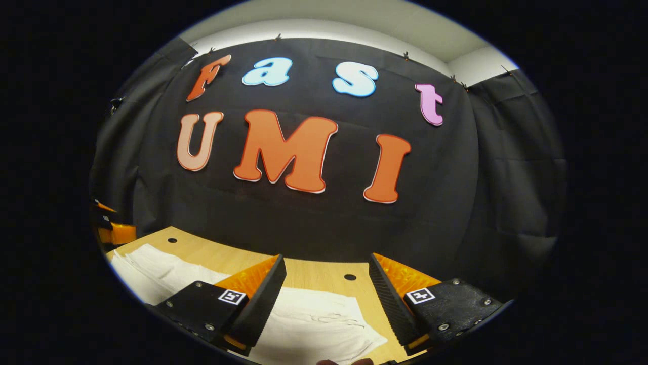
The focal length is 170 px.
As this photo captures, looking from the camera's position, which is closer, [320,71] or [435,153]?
[320,71]

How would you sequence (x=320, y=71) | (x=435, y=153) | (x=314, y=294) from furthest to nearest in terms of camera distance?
1. (x=435, y=153)
2. (x=320, y=71)
3. (x=314, y=294)

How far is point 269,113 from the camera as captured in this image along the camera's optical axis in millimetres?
525

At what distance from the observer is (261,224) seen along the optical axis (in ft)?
2.058

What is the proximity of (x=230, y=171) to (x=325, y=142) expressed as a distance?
15.67 inches

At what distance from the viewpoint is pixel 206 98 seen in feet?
1.573

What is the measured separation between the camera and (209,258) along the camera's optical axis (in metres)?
0.477

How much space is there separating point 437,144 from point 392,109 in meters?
0.295

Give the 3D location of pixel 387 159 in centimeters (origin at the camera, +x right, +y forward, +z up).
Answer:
(24.5, 59.6, 11.9)

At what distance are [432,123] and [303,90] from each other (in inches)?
23.90

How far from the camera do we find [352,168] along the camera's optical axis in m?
0.596

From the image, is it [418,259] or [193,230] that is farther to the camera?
[418,259]

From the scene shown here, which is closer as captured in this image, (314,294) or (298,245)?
(314,294)

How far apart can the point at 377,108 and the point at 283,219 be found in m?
0.639

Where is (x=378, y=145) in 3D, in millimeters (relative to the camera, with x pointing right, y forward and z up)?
(208, 590, 181)

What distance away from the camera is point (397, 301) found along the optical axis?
6.2 centimetres

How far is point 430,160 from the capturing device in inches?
24.66

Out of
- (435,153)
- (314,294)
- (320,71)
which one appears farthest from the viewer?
(435,153)

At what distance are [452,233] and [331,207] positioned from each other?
32.50 inches

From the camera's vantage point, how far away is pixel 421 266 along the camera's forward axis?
0.711m

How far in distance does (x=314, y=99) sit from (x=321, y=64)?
0.702ft

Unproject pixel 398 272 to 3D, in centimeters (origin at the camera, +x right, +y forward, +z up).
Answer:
(5.5, 9.6, -7.3)

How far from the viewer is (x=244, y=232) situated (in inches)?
24.87
